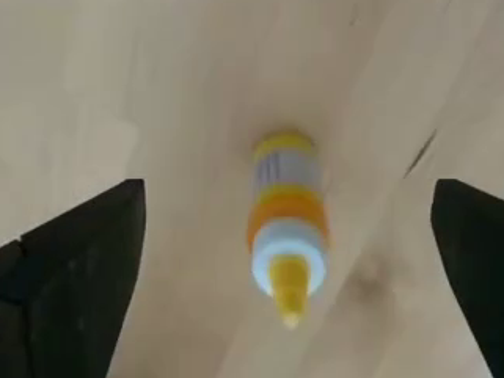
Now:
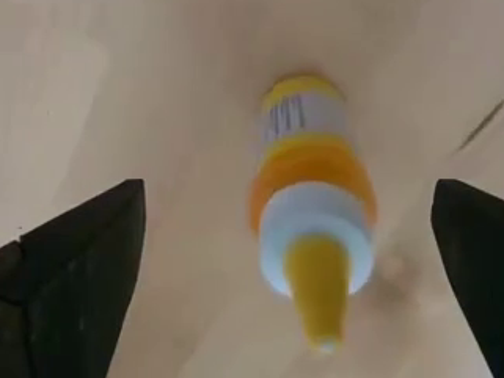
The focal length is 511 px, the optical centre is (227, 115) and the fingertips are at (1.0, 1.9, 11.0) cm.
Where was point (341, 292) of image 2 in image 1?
[304, 296]
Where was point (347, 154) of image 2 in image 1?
[309, 196]
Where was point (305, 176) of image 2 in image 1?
[280, 213]
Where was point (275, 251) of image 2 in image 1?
[263, 270]
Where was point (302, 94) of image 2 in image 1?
[279, 152]
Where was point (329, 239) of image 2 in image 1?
[297, 260]
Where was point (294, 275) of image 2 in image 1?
[275, 286]
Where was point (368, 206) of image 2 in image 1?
[324, 234]
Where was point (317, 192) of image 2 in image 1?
[289, 225]
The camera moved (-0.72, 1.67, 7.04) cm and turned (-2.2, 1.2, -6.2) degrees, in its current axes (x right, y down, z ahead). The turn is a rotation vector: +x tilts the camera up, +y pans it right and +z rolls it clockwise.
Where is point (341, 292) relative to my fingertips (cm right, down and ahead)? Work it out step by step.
Same point in image 1: (304, 296)
Lens distortion: small
Corrected for the turn = (304, 296) rotated by (2.2, -1.2, 6.2) degrees = (274, 280)
Shift in x = 274 - 341 = -67 px
Pixels from centre = 274 - 227 = 47 px
Depth = (focal length · move right - pixels from centre · move ahead) / shift = (511 · (-0.72) - 47 · 7.04) / (-67) = (-367.92 - 330.88) / (-67) = -698.8 / (-67) = 10.4 cm
Right of the camera = (x - centre x) · depth / focal length = (341 - 227) · 10.4 / 511 = 2.3 cm
Down from the camera = (y - centre y) · depth / focal length = (292 - 115) · 10.4 / 511 = 3.6 cm
Offset = (right, down, depth) - fingertips = (2.3, 3.6, 10.4) - (1.0, 1.9, 11.0) = (1.3, 1.7, -0.6) cm
Would closing now pinch that exact spot? maybe
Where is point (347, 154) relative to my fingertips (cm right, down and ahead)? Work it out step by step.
Same point in image 1: (309, 196)
Lens distortion: small
Corrected for the turn = (309, 196) rotated by (2.2, -1.2, 6.2) degrees = (290, 184)
Shift in x = 290 - 347 = -57 px
Pixels from centre = 290 - 227 = 63 px
Depth = (focal length · move right - pixels from centre · move ahead) / shift = (511 · (-0.72) - 63 · 7.04) / (-57) = (-367.92 - 443.52) / (-57) = -811.44 / (-57) = 14.2 cm
Right of the camera = (x - centre x) · depth / focal length = (347 - 227) · 14.2 / 511 = 3.3 cm
Down from the camera = (y - centre y) · depth / focal length = (154 - 115) · 14.2 / 511 = 1.1 cm
Offset = (right, down, depth) - fingertips = (3.3, 1.1, 14.2) - (1.0, 1.9, 11.0) = (2.3, -0.8, 3.2) cm
Would closing now pinch that exact spot? no
